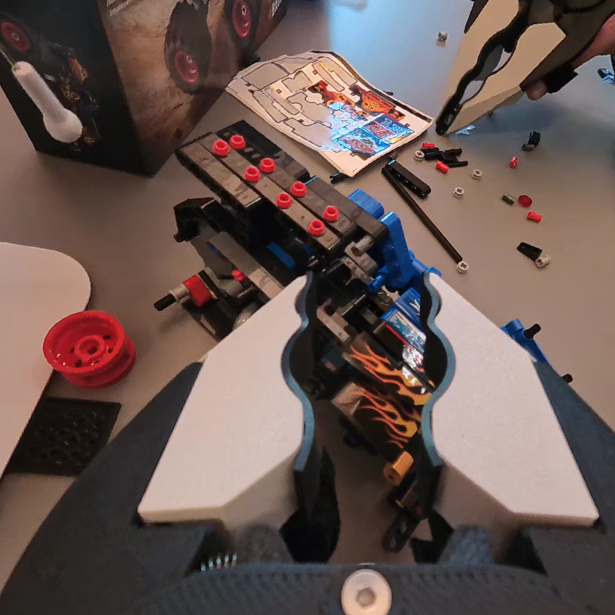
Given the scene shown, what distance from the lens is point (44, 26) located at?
21.1 centimetres

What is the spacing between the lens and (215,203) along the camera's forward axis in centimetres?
17.9

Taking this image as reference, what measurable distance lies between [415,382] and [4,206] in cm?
24.8

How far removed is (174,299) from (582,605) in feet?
0.67

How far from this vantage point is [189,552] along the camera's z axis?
60mm

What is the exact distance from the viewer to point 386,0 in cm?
45.3

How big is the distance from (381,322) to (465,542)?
104 millimetres

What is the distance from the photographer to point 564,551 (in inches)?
2.01

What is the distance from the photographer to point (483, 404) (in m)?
0.08

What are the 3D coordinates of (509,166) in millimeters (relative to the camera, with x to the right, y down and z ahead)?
(174, -119, 320)

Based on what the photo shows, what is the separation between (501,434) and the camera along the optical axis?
69 mm

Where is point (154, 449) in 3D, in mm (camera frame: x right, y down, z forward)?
(-26, 26, 77)

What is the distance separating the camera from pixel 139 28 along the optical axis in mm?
225

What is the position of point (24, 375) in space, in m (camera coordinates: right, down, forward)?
(-0.122, 0.031, 0.201)

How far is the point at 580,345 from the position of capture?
231 millimetres
